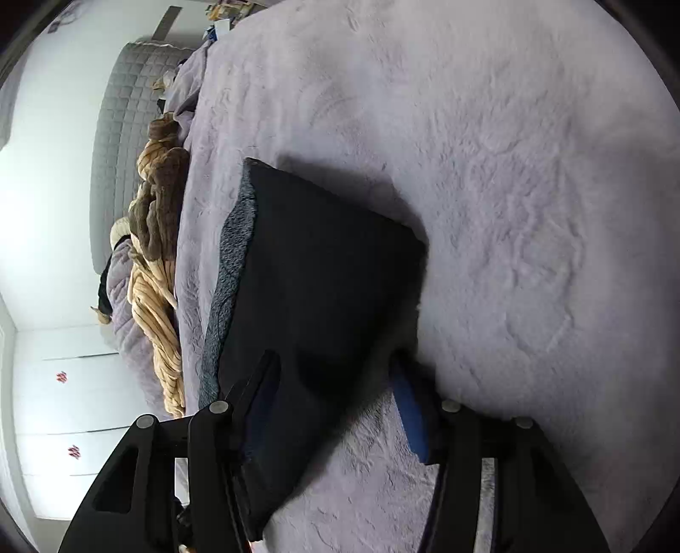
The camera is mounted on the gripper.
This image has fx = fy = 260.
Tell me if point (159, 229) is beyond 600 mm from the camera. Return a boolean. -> false
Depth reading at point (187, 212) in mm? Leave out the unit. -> 267
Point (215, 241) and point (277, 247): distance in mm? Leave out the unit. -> 117
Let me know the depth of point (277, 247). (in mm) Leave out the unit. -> 127
